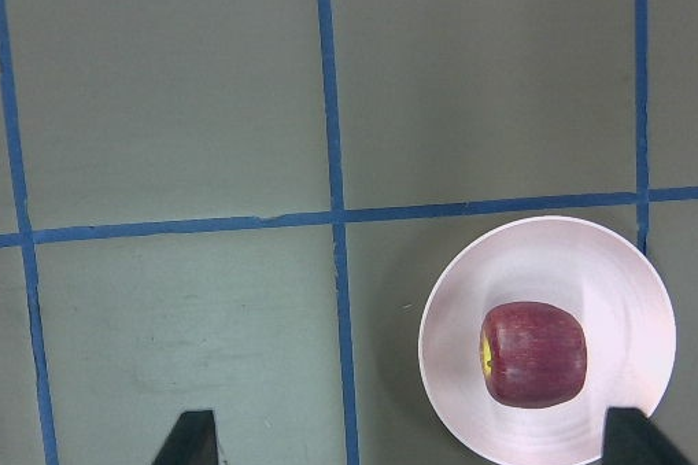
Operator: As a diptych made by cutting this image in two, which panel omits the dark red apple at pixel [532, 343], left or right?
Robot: Left
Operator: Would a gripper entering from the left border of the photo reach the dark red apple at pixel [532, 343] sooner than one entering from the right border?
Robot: No
